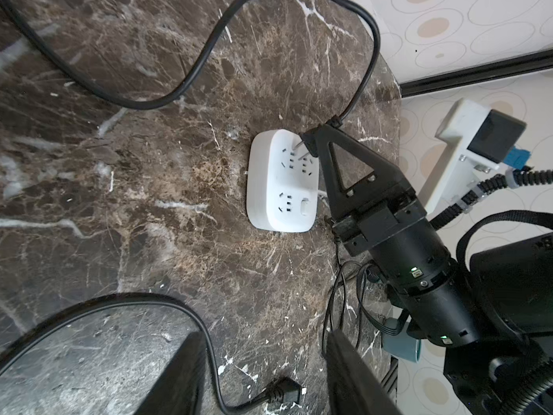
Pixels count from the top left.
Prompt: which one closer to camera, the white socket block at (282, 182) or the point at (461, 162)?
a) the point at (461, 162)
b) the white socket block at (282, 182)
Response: a

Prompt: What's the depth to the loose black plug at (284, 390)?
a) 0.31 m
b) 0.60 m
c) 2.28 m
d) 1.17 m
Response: a

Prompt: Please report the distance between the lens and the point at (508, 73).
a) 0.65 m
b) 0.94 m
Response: a

